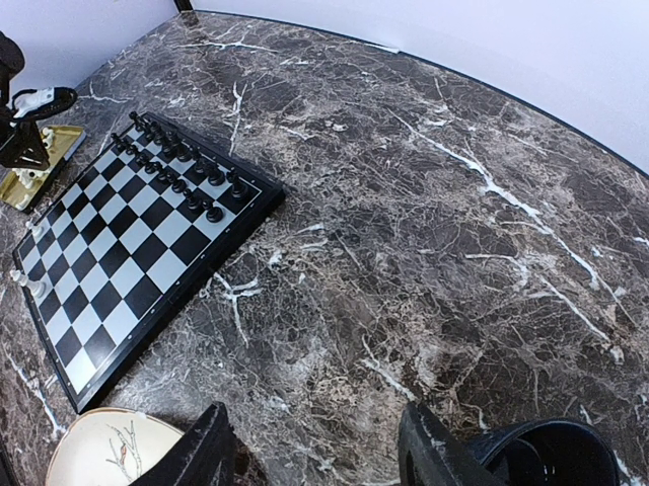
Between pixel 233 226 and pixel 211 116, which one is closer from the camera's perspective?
pixel 233 226

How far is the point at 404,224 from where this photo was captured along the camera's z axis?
28.9cm

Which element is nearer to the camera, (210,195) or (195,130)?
(210,195)

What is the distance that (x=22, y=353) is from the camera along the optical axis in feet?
0.95

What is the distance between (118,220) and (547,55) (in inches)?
20.26

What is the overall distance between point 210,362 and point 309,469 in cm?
11.3

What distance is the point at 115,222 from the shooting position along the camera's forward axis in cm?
33.2

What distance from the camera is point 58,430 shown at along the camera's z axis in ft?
0.79

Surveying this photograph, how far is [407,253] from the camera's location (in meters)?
0.28

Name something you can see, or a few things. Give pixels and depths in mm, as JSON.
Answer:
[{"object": "dark blue cup", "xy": [553, 456], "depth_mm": 155}]

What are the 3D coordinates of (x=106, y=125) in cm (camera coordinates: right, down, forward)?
(-34.0, -19.4, 47.5)

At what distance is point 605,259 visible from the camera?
235 mm

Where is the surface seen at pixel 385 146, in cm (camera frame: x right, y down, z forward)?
(7.1, -9.9, 33.7)

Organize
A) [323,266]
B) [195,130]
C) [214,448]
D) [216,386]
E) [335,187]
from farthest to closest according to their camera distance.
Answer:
[195,130] → [335,187] → [323,266] → [216,386] → [214,448]

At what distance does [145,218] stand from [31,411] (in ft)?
0.82

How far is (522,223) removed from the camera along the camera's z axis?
0.881ft

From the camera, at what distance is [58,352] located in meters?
0.27

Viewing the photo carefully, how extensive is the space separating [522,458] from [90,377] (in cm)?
34.5
